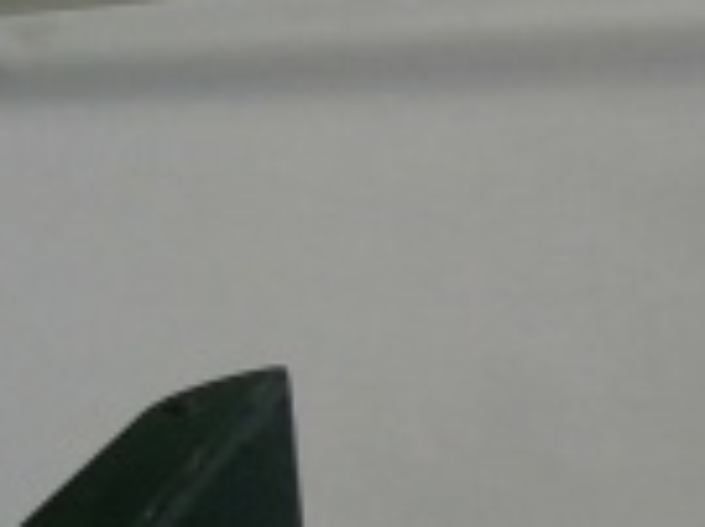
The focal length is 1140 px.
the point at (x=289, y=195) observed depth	10.2 inches
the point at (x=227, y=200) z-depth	10.3 inches
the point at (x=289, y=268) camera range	9.7 inches
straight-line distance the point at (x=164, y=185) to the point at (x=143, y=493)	7.6 inches
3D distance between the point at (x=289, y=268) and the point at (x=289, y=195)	0.8 inches
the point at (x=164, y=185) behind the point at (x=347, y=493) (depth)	2.5 inches
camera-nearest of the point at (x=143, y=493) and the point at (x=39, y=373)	the point at (x=143, y=493)
